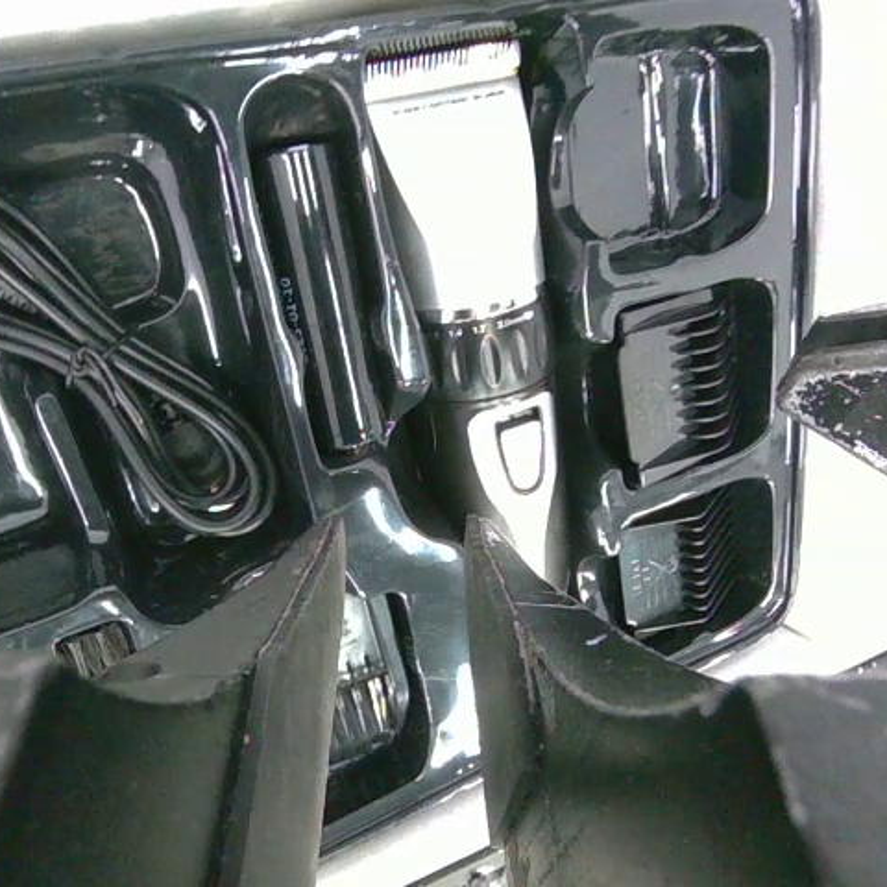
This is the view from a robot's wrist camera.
[request] Q: how far are the fingertips from the black moulded tray at (x=126, y=148)? Report lengths in cm.
[reply] 10.3 centimeters away.
